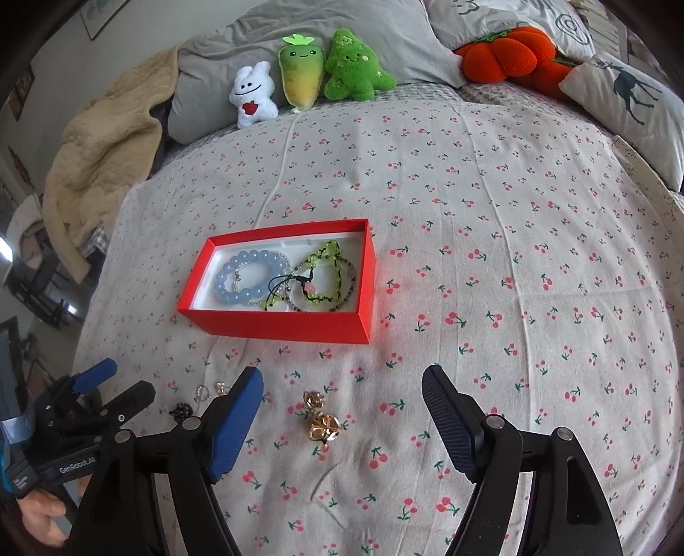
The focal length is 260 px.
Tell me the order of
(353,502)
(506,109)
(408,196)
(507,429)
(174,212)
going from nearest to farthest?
(507,429) < (353,502) < (408,196) < (506,109) < (174,212)

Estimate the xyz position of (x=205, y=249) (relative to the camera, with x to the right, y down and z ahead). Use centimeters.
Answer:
(-14.8, -5.6, 25.2)

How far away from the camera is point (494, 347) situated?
0.602 ft

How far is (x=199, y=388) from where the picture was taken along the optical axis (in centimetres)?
22.7

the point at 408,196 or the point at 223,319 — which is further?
the point at 408,196

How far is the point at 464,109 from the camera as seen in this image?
13.02 inches

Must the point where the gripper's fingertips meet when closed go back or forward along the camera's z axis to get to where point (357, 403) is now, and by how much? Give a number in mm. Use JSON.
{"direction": "forward", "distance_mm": 64}

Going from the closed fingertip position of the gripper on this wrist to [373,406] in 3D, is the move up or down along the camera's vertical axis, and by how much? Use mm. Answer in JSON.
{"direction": "down", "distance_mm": 43}

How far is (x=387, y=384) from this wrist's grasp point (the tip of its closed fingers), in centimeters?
7.5

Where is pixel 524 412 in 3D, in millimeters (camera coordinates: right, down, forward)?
(136, 83, 151)

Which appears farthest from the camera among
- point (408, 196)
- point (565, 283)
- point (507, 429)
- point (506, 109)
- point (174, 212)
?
point (174, 212)

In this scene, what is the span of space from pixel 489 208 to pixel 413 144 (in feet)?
0.50

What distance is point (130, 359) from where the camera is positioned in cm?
26.5

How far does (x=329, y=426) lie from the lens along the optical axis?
0.605 ft

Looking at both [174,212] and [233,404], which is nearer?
[233,404]

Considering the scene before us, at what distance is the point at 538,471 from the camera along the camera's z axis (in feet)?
0.17

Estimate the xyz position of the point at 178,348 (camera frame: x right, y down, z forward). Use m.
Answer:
(-0.185, 0.053, 0.252)

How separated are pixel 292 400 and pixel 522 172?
1.303ft

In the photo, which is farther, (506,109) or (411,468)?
(506,109)

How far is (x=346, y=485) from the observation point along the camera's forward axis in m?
0.16

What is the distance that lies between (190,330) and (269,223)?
0.536 feet

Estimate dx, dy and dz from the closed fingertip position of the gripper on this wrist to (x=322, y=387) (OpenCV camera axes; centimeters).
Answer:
(-1.8, 3.3, 7.6)

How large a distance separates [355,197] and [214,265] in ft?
0.58

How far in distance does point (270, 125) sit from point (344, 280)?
408mm

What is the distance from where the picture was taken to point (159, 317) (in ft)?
0.93

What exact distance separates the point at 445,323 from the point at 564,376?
0.389 feet

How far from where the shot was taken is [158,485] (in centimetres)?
17.2
